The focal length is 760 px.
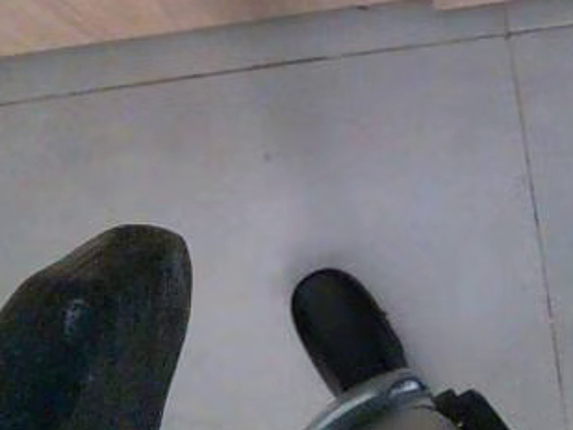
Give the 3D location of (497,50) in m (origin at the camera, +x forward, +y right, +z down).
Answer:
(0.644, 0.184, -0.144)

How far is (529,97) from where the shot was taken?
2.102 feet

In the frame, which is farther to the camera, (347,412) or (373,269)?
(373,269)

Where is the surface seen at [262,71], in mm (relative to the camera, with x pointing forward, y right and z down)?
(665, -20, -125)

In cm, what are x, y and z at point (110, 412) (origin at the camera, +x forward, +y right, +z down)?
(7.7, -1.7, 1.9)

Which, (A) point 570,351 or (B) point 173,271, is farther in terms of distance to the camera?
(A) point 570,351

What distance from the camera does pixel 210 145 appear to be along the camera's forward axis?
0.668 meters

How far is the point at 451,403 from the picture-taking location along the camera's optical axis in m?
0.310

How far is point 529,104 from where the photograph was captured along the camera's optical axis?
64.0 centimetres

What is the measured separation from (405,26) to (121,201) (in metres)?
0.288

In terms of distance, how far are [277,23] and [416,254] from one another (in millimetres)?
235

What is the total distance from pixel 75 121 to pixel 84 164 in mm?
38

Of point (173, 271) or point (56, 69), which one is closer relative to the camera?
point (173, 271)

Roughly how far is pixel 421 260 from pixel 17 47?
1.233 feet

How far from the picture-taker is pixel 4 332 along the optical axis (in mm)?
72

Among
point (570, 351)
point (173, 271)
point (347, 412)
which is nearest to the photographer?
point (173, 271)

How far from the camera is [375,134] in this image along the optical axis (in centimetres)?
65.4

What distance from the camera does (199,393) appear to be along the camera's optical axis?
665 mm

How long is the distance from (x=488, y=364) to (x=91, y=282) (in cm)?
60.5

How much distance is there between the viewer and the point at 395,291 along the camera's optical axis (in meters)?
0.650

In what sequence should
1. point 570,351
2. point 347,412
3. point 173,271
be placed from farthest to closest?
point 570,351, point 347,412, point 173,271

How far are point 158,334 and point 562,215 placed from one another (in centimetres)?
59.9

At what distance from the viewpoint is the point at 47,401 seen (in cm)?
6.7
